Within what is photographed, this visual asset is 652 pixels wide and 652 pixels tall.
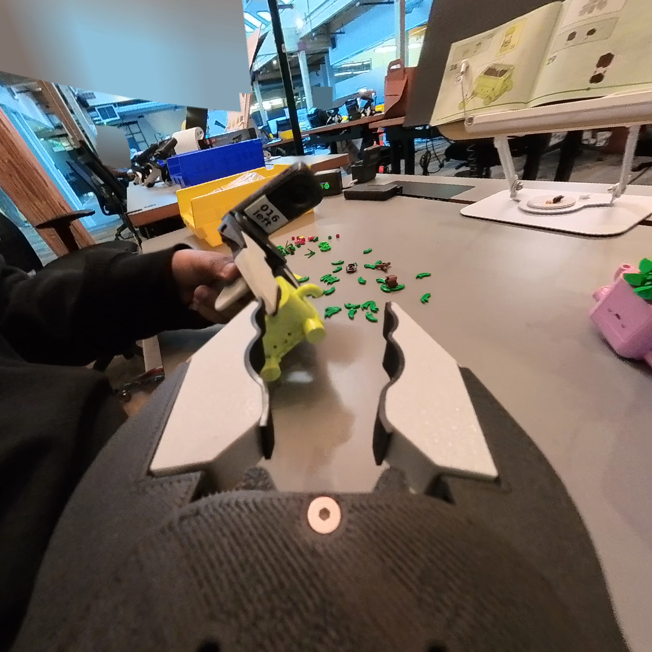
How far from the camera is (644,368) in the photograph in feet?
0.637

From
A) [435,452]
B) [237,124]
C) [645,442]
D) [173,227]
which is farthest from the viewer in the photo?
[237,124]

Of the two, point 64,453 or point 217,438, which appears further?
point 64,453

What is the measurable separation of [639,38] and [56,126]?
6.970 m

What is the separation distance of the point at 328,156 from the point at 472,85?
2.447 ft

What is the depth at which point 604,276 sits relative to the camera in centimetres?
28.4

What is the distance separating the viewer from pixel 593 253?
1.054 feet

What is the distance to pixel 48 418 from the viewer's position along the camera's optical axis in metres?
0.196

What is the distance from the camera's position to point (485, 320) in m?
0.264

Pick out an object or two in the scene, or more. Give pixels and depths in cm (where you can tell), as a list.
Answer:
- grey table [494,289]: 30.1 cm
- open instruction booklet [536,56]: 33.5 cm
- white stand [550,215]: 41.4 cm
- yellow bin [225,208]

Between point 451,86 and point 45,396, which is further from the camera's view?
point 451,86

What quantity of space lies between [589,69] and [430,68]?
0.233 m

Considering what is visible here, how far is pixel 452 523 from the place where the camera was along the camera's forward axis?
0.160 feet

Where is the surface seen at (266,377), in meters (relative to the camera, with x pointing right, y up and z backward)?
(-0.049, -0.043, -0.226)

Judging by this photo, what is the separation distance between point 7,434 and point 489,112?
0.594m

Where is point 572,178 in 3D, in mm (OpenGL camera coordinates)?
(2245, 1343, -2496)

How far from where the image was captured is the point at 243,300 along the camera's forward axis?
0.269m

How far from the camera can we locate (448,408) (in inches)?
2.97
